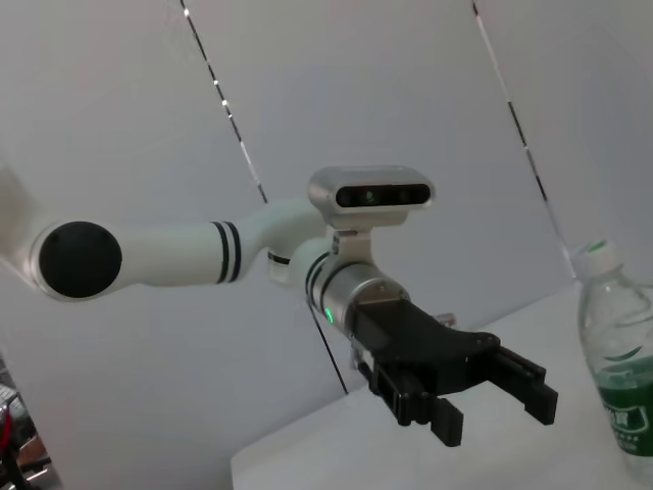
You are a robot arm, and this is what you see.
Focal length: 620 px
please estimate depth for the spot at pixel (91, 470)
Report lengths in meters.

The camera is 0.870 meters from the spot at pixel (91, 470).

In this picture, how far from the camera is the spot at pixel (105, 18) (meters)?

Looks like 0.832 meters.

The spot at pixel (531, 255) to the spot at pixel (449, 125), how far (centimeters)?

It comes to 24.5 centimeters.

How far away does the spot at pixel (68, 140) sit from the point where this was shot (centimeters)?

It's about 83.1 centimeters away.

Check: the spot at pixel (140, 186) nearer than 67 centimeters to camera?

Nope

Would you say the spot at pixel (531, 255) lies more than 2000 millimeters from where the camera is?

Nope

